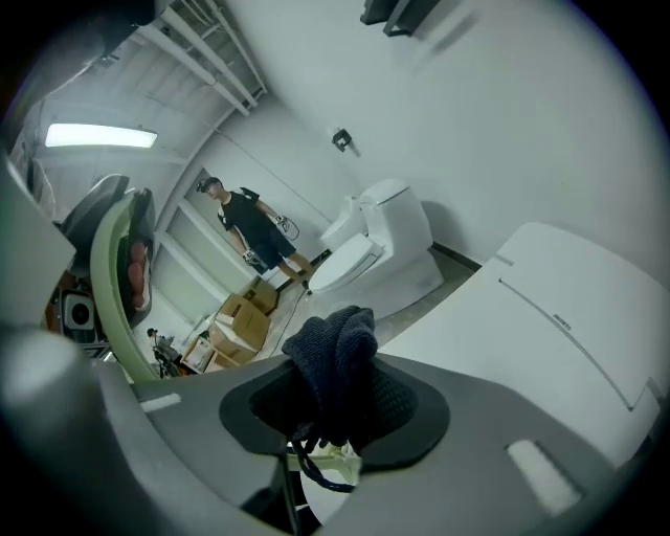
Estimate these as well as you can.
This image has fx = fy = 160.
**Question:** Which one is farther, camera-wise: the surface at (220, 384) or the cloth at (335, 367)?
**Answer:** cloth at (335, 367)

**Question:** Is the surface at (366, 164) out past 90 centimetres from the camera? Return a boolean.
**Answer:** True

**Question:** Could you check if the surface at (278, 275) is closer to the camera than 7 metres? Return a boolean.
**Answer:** True

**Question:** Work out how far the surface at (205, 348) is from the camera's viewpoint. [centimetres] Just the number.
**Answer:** 147.1

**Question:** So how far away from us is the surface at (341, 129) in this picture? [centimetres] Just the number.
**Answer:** 102.1

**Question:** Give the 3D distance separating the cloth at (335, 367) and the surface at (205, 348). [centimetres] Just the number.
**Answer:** 224.9

